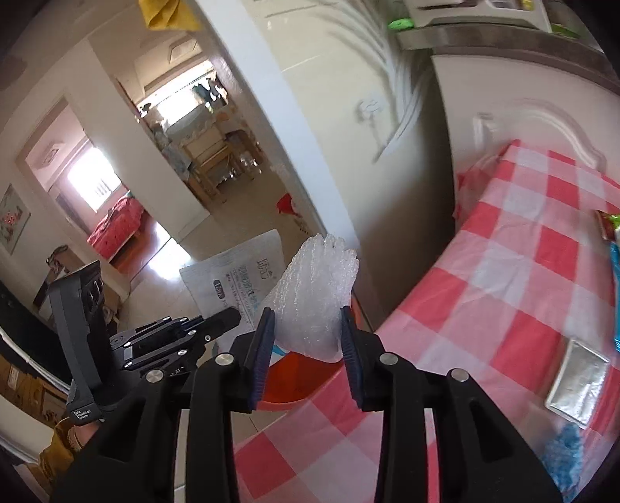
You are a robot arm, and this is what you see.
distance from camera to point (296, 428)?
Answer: It's roughly 16.4 cm from the lens.
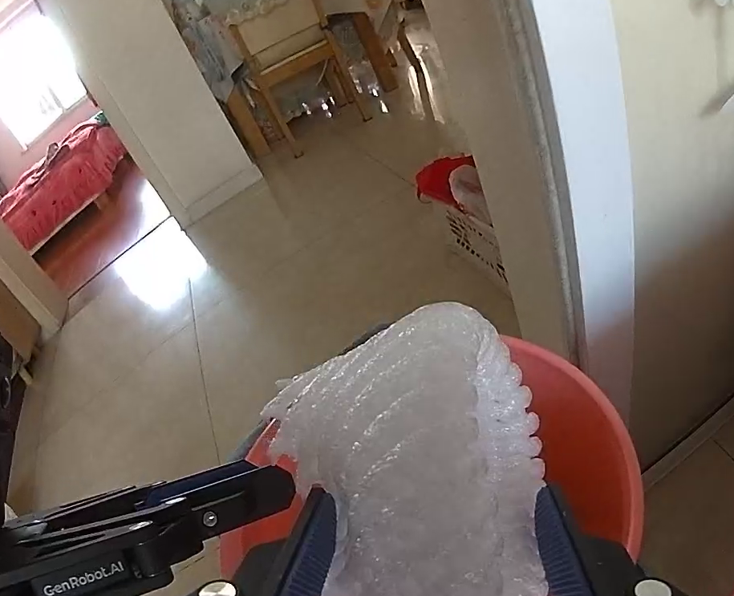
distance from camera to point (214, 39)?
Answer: It's roughly 181.6 cm from the lens.
